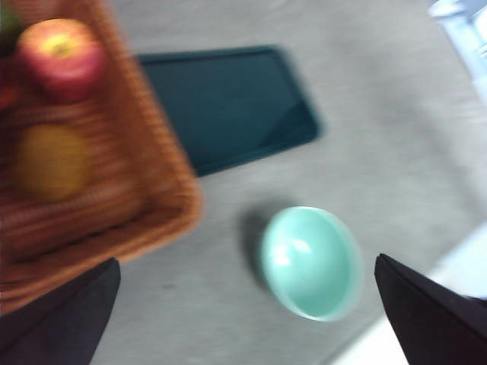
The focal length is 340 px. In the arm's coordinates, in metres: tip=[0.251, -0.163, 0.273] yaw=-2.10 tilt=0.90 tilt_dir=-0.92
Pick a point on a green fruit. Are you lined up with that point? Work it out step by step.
Green fruit: pixel (11, 26)
Spot straight below the gripper: (136, 320)
Error right in the image: about -0.154 m
Error up in the image: about 0.238 m
Image right, in the arm's axes = (cos(yaw), sin(yaw)) = (cos(-2.10), sin(-2.10)) = (-0.505, -0.863)
Image up, in the arm's axes = (-sin(yaw), cos(yaw)) = (0.863, -0.505)
Move = error right * image right + error up * image up = -0.154 * (-0.505, -0.863) + 0.238 * (0.863, -0.505) = (0.283, 0.013) m
Target = tip + move = (0.251, -0.163) + (0.283, 0.013) = (0.534, -0.150) m
Length of the move = sqrt(0.283^2 + 0.013^2) = 0.283 m
Lined up (within 0.02 m)? 0.283 >= 0.02, so no
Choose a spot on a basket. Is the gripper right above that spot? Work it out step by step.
Basket: pixel (141, 201)
Spot straight below the gripper: (136, 320)
Error right in the image: about -0.014 m
Error up in the image: about 0.113 m
Image right, in the arm's axes = (cos(yaw), sin(yaw)) = (cos(-2.10), sin(-2.10)) = (-0.505, -0.863)
Image up, in the arm's axes = (-sin(yaw), cos(yaw)) = (0.863, -0.505)
Move = error right * image right + error up * image up = -0.014 * (-0.505, -0.863) + 0.113 * (0.863, -0.505) = (0.105, -0.045) m
Target = tip + move = (0.251, -0.163) + (0.105, -0.045) = (0.356, -0.208) m
Length of the move = sqrt(0.105^2 + (-0.045)^2) = 0.114 m
Lined up (within 0.02 m)? 0.114 >= 0.02, so no
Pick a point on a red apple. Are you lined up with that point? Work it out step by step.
Red apple: pixel (59, 51)
Spot straight below the gripper: (136, 320)
Error right in the image: about -0.108 m
Error up in the image: about 0.213 m
Image right, in the arm's axes = (cos(yaw), sin(yaw)) = (cos(-2.10), sin(-2.10)) = (-0.505, -0.863)
Image up, in the arm's axes = (-sin(yaw), cos(yaw)) = (0.863, -0.505)
Move = error right * image right + error up * image up = -0.108 * (-0.505, -0.863) + 0.213 * (0.863, -0.505) = (0.238, -0.014) m
Target = tip + move = (0.251, -0.163) + (0.238, -0.014) = (0.489, -0.177) m
Length of the move = sqrt(0.238^2 + (-0.014)^2) = 0.238 m
Lined up (within 0.02 m)? 0.238 >= 0.02, so no
